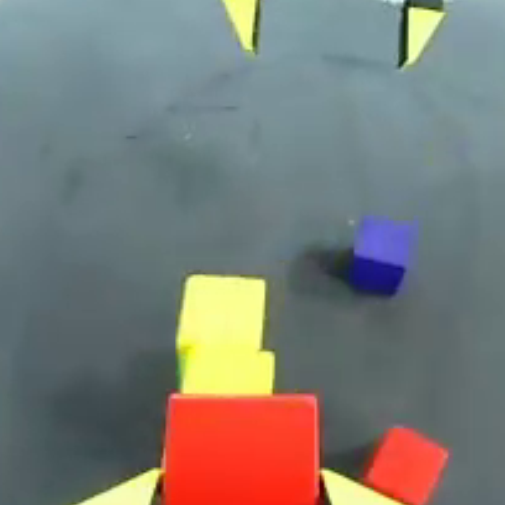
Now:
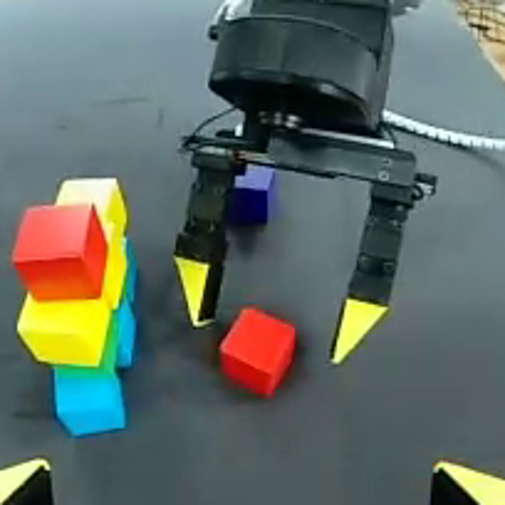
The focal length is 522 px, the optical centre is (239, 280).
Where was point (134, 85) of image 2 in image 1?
[219, 86]
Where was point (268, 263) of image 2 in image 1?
[400, 343]
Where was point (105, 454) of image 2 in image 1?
out of view
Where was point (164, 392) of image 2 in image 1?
hidden
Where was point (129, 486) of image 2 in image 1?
out of view
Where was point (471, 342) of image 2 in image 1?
out of view
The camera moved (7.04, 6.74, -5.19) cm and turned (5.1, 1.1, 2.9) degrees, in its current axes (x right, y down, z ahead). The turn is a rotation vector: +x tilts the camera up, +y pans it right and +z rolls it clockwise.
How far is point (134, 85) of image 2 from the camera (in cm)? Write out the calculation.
In image 1: (219, 86)
Lens distortion: too large to triangulate
Estimated depth ≈ 47.6 cm
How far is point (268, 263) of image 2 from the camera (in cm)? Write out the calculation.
In image 1: (400, 343)
Lens distortion: too large to triangulate
Estimated depth ≈ 33.6 cm
